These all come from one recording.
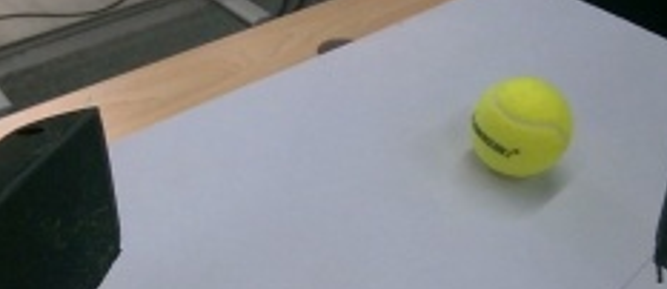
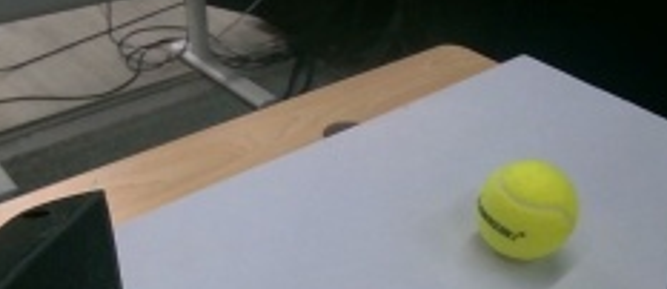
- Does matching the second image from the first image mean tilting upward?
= yes
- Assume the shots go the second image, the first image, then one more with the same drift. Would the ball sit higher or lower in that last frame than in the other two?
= higher
